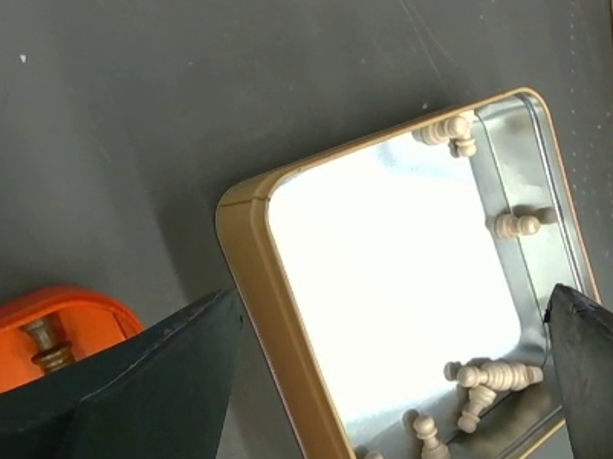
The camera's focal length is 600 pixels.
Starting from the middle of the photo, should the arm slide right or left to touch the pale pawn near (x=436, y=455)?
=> right
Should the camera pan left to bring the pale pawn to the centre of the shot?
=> no
